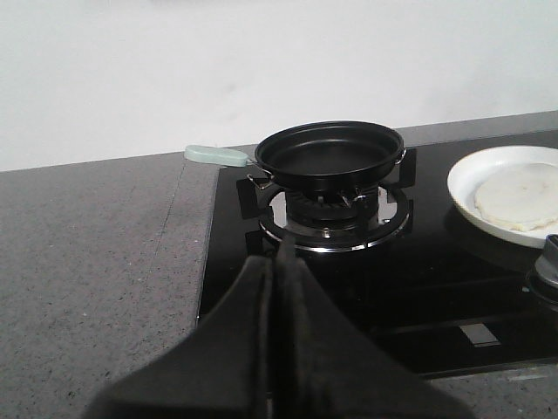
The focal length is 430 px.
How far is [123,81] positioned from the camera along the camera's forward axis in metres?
0.698

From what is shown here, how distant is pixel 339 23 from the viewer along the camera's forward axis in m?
0.681

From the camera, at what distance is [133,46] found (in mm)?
675

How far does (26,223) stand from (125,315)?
0.900 ft

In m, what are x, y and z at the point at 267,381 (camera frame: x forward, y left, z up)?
(0.082, 0.002, -0.036)

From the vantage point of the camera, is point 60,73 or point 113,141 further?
point 113,141

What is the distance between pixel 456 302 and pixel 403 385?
338 mm

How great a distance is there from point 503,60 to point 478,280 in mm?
496

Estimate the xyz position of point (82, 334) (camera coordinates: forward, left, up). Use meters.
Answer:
(0.380, 0.174, -0.127)

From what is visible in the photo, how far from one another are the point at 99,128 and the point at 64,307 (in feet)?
1.303

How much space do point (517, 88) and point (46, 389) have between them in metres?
0.802

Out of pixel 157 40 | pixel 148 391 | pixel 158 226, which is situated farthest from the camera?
pixel 157 40

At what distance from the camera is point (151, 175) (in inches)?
26.78

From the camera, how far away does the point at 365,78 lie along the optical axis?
0.727m

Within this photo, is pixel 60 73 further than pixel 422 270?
Yes

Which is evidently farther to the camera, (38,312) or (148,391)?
(38,312)

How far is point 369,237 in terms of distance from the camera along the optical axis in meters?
0.446

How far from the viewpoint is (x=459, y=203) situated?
463 millimetres

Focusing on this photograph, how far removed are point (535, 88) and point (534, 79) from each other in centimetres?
1.7

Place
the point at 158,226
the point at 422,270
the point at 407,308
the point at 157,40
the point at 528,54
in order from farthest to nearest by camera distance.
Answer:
1. the point at 528,54
2. the point at 157,40
3. the point at 158,226
4. the point at 422,270
5. the point at 407,308

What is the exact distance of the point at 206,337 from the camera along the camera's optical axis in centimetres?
7.6

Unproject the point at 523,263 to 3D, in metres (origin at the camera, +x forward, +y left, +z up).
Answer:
(0.403, -0.228, -0.068)

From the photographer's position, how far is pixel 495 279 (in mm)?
387
